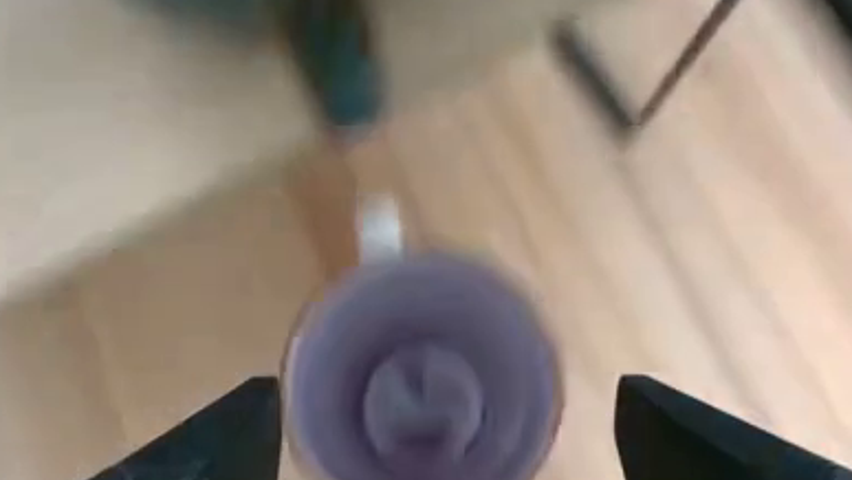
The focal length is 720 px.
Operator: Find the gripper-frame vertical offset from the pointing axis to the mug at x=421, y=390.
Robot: 2.4 inches down.
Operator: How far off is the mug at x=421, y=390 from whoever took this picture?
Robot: Around 9.1 inches.
